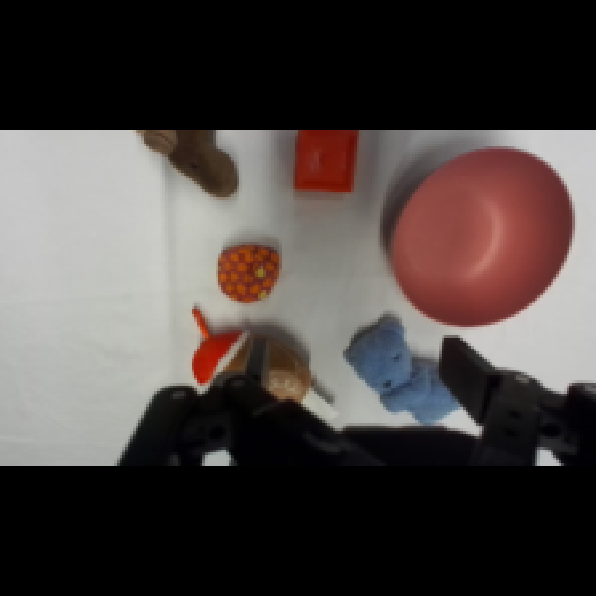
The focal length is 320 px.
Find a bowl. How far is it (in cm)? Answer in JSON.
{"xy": [488, 232], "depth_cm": 36.5}
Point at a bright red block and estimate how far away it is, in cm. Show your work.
Pixel: (325, 160)
Endpoints: (296, 160), (355, 160)
Span in the image = 355 - 296 = 59 px
Actual span: about 5.5 cm
Distance from the camera = focal length * actual span / span in the image = 320 * 5.5 / 59 = 29.8 cm
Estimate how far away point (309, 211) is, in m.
0.362
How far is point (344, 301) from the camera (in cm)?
39.5
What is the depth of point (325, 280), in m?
0.386
